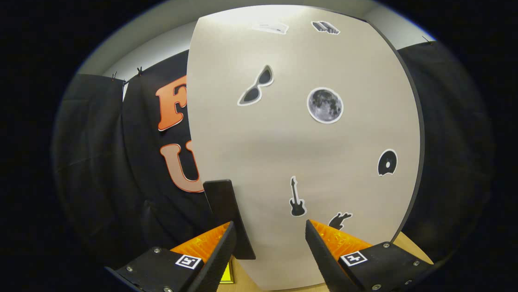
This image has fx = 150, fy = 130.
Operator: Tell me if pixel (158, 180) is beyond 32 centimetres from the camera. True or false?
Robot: True
